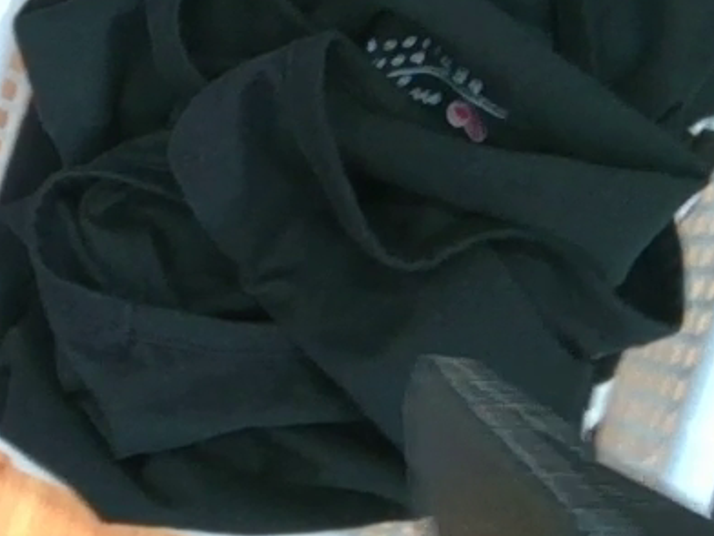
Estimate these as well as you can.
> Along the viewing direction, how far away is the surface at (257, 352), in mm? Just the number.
340
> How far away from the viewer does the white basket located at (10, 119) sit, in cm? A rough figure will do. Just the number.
41
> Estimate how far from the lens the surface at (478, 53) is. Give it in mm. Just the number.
311
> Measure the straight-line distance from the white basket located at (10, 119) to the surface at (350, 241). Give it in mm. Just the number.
154
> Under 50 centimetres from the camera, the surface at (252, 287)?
Yes.
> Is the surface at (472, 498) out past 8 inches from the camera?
No.
